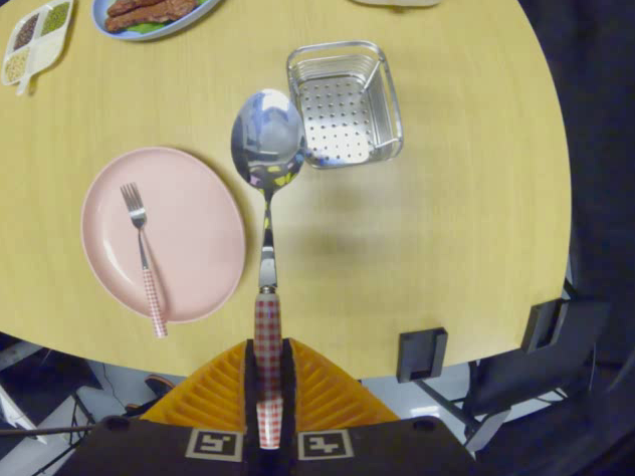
The spot at <210, 338> appears at a camera distance of 35.1 cm.
The depth of the spot at <527, 279> is 32.9 cm.
The distance from the camera to the checked-handled spoon at <268, 137> comes out to 16.1 cm.
The distance separating the pink plate at <202, 239> and the matching fork at <146, 258> is roughly 7.0 cm.
The distance from the camera to the spot at <427, 53> comes out to 27.6 cm.
